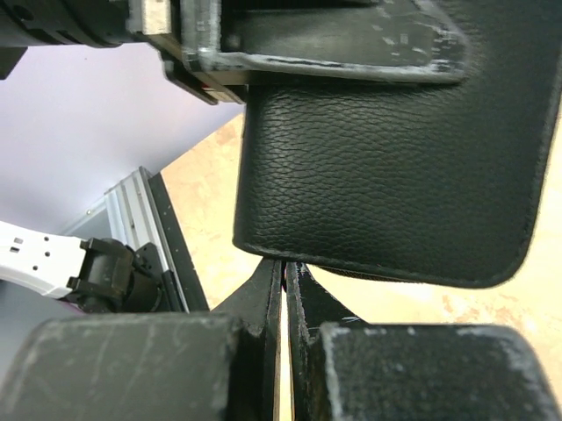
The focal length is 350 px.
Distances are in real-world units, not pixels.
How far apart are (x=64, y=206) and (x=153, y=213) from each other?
0.680ft

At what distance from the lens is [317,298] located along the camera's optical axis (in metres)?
0.090

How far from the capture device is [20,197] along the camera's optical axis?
0.630 metres

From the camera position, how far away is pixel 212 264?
52.7 cm

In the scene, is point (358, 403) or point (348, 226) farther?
point (348, 226)

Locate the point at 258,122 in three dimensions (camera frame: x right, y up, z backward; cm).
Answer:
(-1.0, 3.2, -11.8)

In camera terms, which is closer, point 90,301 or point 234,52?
point 234,52

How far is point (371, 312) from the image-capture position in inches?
15.91

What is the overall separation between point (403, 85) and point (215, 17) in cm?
5.9

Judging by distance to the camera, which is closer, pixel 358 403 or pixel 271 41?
pixel 358 403

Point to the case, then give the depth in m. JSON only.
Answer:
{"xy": [394, 167], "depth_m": 0.110}

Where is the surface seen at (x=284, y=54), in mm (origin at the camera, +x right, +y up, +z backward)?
(-1, 50, -106)

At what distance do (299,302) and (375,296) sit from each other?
346 mm

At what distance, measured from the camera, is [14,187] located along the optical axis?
61.1 cm

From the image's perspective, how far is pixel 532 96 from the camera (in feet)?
0.347

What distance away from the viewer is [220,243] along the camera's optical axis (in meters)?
0.539

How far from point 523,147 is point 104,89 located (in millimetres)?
624

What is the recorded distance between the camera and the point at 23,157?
0.582m
